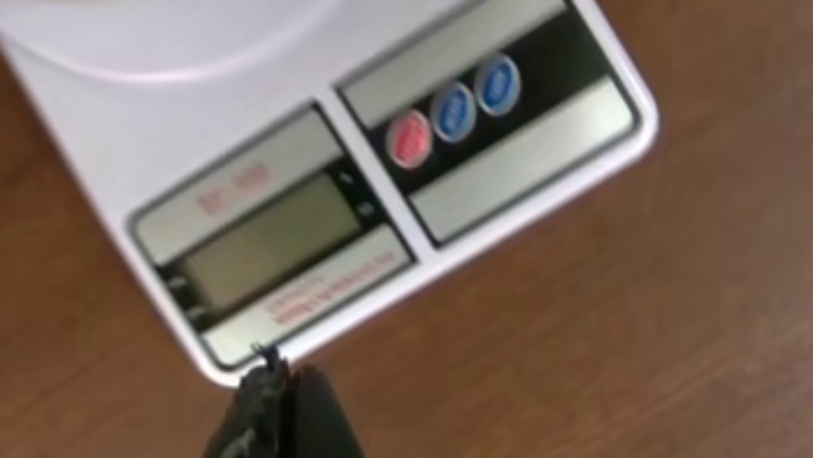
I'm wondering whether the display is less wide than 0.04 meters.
yes
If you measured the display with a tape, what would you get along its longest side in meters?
approx. 0.051 meters
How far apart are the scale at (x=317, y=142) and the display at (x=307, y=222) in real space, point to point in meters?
approx. 0.023 meters
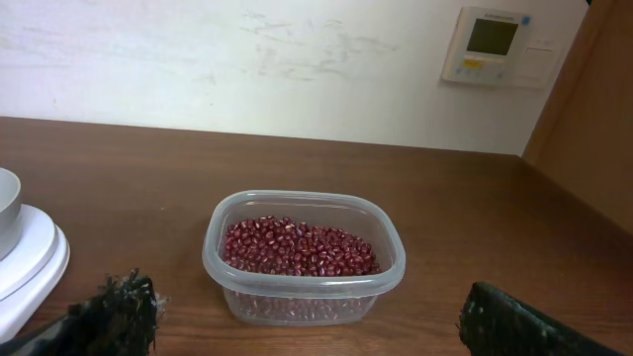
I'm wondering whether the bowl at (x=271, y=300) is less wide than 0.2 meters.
yes
